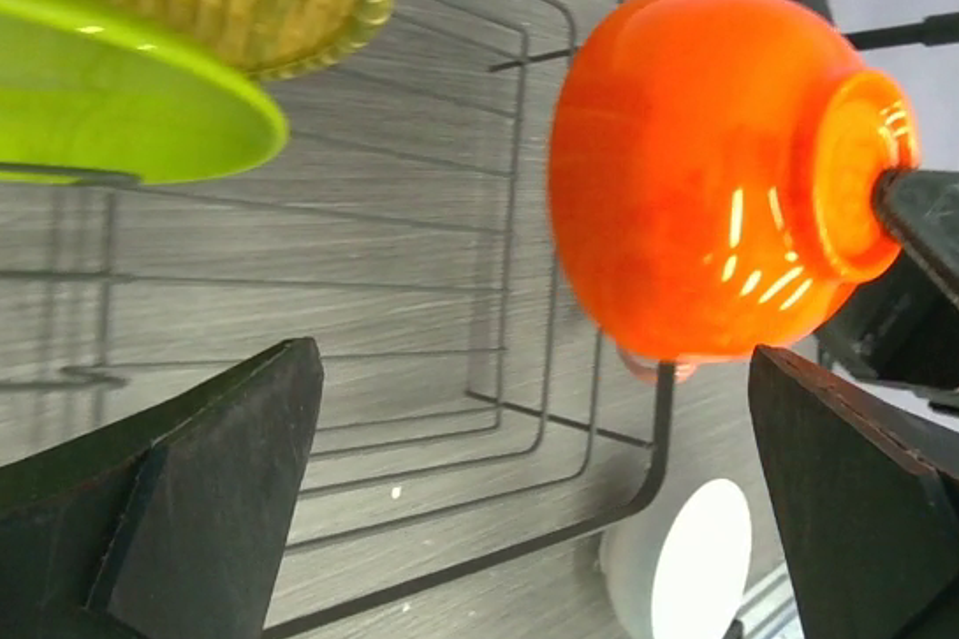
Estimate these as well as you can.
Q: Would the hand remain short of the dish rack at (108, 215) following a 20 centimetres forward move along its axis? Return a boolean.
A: false
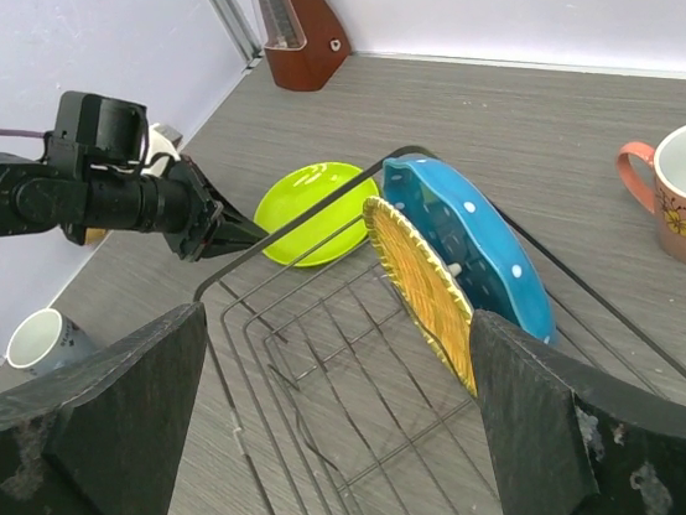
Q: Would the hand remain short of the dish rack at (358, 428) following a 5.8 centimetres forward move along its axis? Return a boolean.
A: true
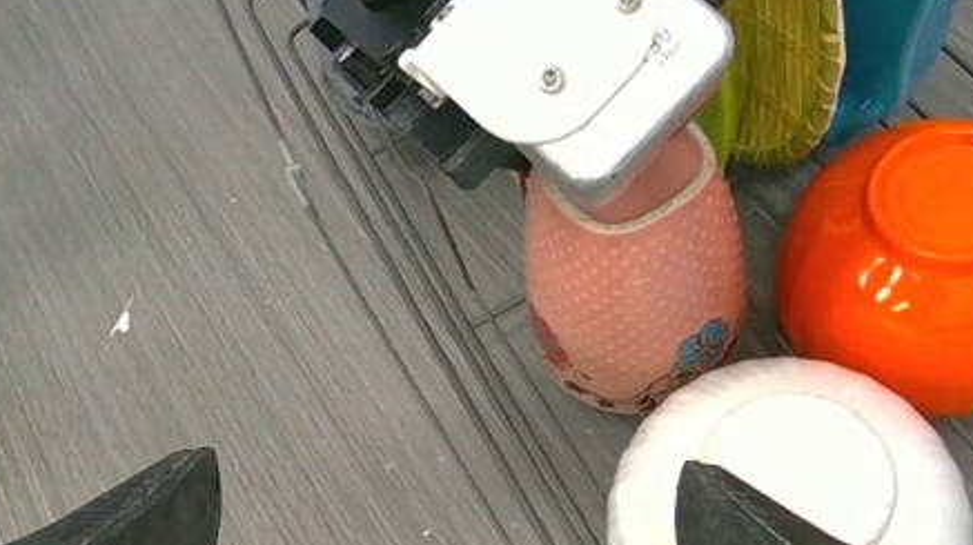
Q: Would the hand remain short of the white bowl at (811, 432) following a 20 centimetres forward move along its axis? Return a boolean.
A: false
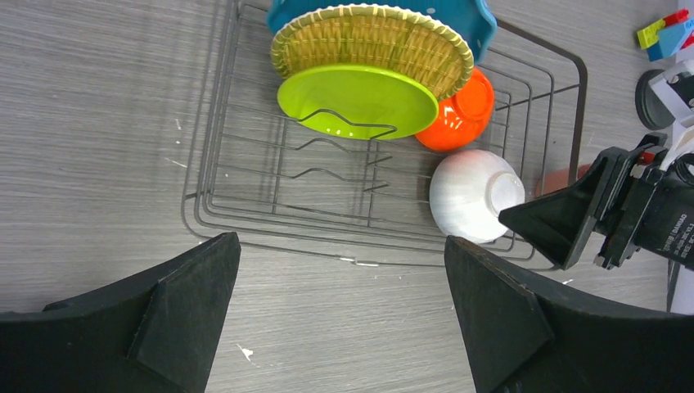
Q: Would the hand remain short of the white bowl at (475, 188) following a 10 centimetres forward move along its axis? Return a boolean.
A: true
